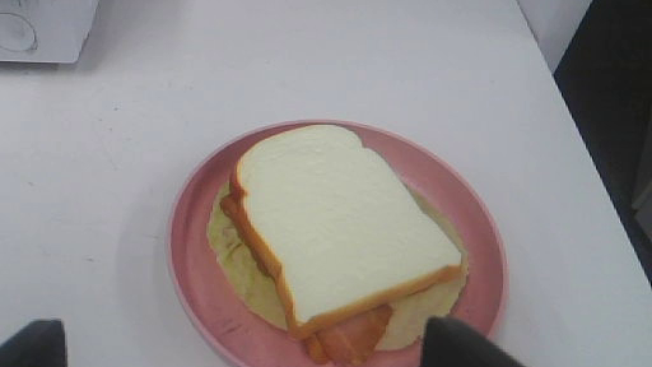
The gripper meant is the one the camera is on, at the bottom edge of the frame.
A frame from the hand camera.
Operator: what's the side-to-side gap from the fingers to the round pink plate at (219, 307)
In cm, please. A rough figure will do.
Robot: 1 centimeter to the left
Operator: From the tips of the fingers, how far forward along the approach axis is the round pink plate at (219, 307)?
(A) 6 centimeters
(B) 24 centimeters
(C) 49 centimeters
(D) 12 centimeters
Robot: B
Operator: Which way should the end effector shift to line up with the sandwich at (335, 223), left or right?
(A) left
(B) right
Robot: B
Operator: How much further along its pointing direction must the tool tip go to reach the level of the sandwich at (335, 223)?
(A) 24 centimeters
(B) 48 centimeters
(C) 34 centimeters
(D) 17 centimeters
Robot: A
